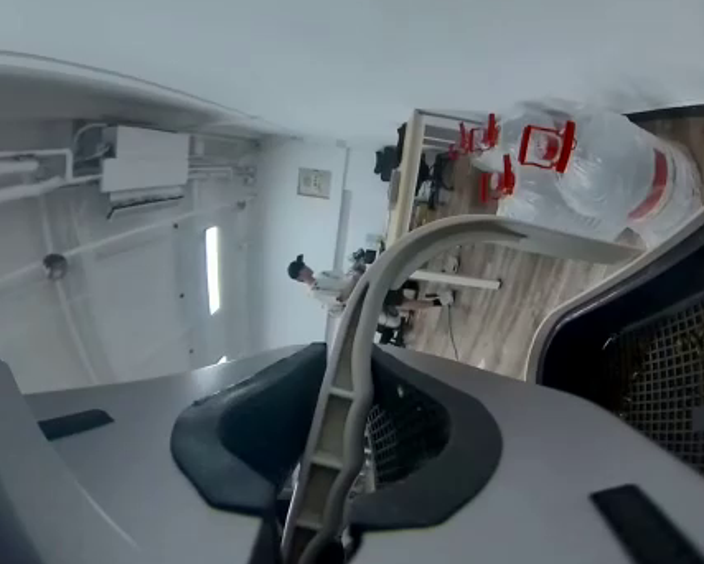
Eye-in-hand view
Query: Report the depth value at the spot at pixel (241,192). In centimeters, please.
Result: About 343.4 centimeters.
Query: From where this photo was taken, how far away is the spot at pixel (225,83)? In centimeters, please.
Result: Estimated at 97.6 centimeters.
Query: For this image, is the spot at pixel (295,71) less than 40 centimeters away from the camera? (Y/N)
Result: N
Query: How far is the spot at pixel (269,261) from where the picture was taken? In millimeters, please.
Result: About 4020 millimeters from the camera.
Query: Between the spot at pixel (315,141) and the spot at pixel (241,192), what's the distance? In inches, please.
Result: Looks like 55.0 inches.
